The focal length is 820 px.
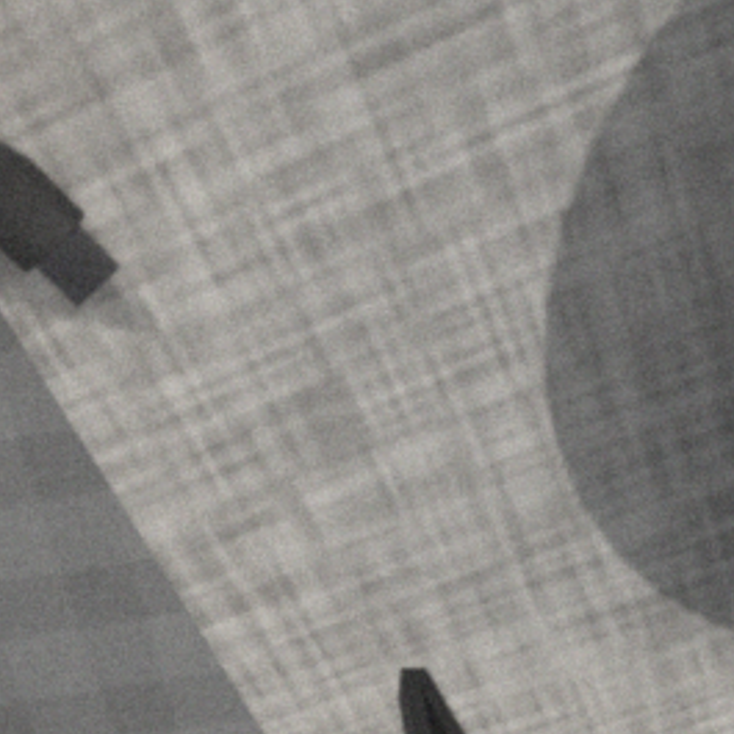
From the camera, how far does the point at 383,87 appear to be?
16.2 centimetres

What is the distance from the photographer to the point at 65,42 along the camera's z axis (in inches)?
5.93

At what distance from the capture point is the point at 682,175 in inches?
7.00

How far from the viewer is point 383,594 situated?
21.2 cm

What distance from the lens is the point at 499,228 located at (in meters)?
0.177

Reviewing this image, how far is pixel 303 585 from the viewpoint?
20.8 cm

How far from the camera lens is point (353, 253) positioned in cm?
17.5

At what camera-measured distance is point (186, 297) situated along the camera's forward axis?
0.174 m
